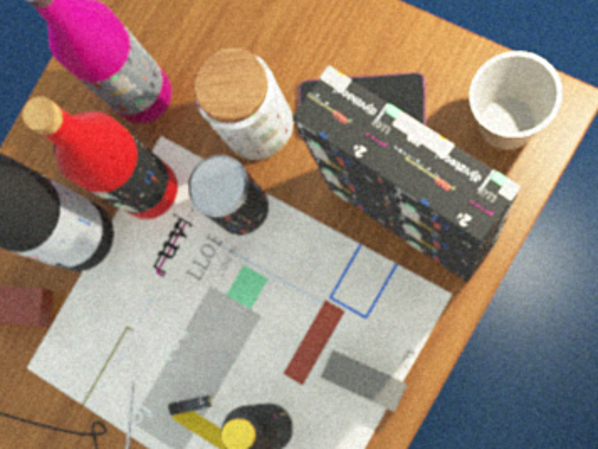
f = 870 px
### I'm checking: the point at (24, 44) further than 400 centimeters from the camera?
nope

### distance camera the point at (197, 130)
around 105.1 centimeters

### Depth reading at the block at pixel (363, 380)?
around 93.9 centimeters

